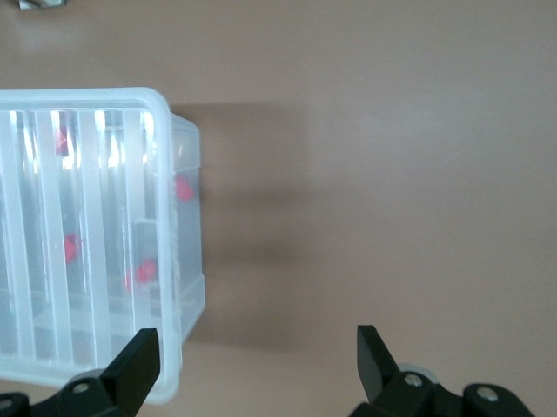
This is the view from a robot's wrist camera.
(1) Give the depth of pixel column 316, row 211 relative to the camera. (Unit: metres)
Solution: 0.543 m.
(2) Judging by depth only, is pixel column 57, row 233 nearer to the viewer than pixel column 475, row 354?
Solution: Yes.
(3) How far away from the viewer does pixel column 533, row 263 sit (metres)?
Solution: 0.497 m.
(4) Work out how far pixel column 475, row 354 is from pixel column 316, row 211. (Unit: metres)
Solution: 0.342 m.
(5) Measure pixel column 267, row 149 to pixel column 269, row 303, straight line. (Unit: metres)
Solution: 0.261 m.
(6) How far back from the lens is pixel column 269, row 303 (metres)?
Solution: 0.580 m.
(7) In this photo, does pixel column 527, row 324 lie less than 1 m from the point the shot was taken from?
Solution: Yes.
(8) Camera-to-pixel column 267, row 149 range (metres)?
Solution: 0.542 m.
